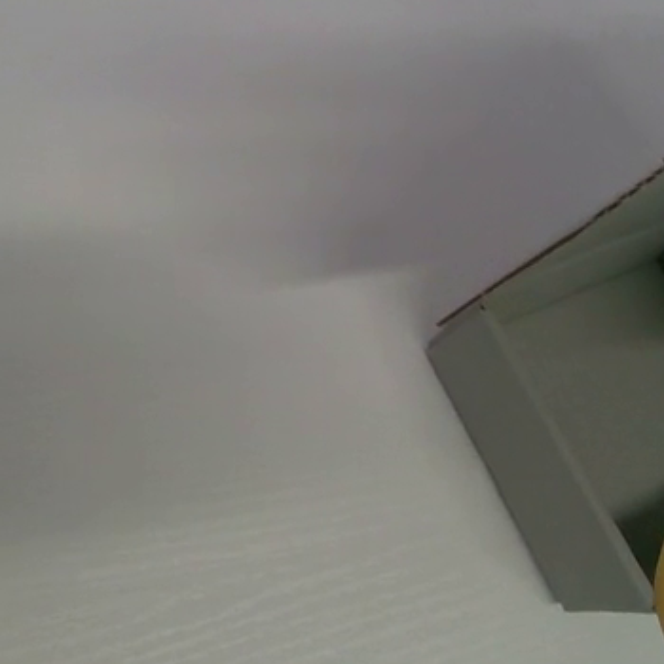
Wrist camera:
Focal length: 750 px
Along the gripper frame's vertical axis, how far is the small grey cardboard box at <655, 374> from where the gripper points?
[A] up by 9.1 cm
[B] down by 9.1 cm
B
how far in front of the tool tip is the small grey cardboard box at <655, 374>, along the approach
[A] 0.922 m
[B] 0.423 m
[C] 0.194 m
C
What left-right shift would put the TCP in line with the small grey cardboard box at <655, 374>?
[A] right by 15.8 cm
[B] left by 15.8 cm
A
